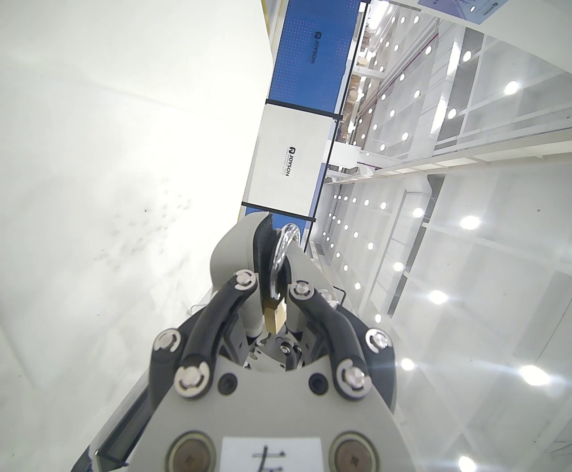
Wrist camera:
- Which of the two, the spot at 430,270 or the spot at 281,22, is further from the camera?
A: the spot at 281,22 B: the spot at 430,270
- B
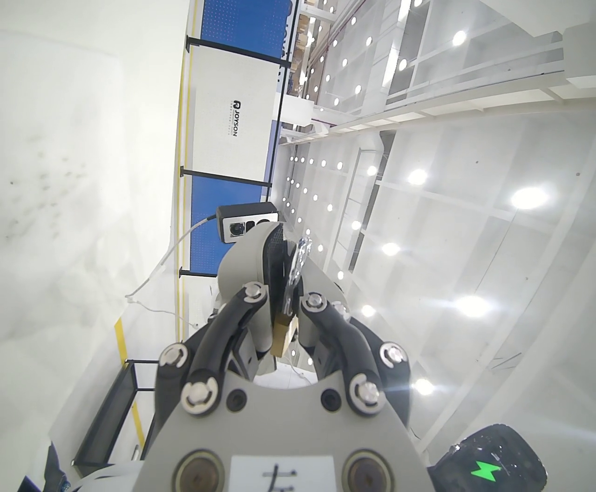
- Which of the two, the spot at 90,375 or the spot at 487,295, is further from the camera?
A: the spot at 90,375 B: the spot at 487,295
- B
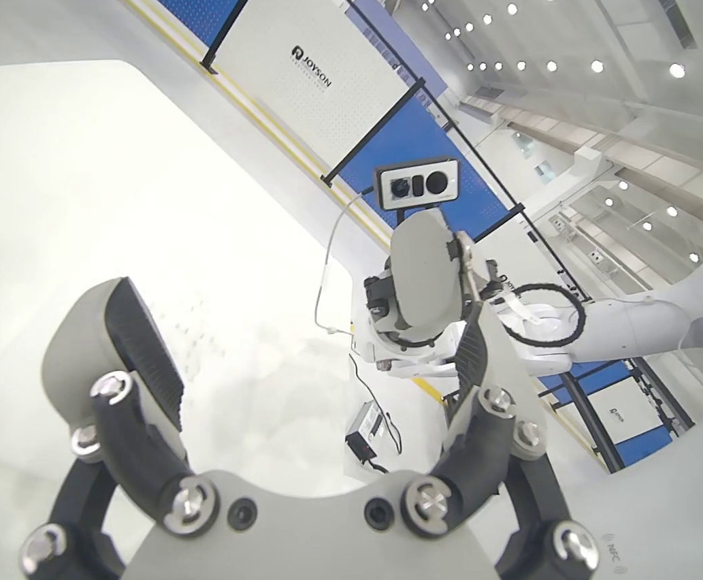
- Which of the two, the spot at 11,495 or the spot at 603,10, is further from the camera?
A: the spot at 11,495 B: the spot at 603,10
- B
